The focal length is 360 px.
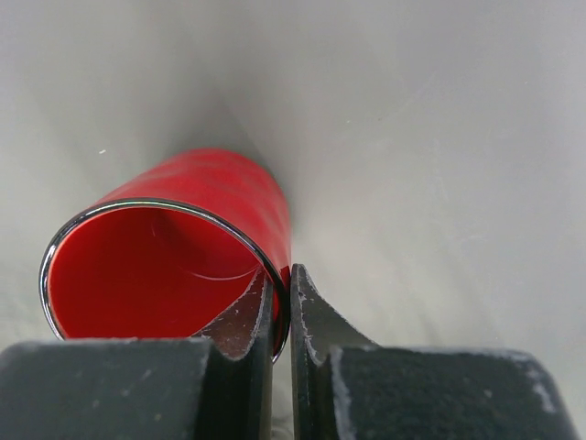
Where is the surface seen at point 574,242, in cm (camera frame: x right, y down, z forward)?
(15.4, 1.1, 19.3)

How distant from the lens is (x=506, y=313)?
21.6 centimetres

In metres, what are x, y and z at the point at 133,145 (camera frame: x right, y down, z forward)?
(-0.087, -0.043, 0.195)

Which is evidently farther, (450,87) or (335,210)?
(335,210)

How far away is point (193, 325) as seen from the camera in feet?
0.566

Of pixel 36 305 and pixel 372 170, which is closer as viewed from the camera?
pixel 372 170

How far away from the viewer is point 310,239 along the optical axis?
208mm

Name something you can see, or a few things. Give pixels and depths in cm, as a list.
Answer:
- red mug (183, 238): 20.1 cm

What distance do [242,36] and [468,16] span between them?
0.102 metres

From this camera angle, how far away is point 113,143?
19.6 centimetres

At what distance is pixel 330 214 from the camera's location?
0.201m

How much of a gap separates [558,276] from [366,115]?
144 millimetres

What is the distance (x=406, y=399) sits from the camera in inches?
1.23

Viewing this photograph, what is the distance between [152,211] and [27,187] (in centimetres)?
8.8

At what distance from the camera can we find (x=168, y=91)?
182 mm

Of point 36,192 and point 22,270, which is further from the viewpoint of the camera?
point 22,270

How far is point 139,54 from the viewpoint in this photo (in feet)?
0.577

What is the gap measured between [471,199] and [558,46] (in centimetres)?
7.7
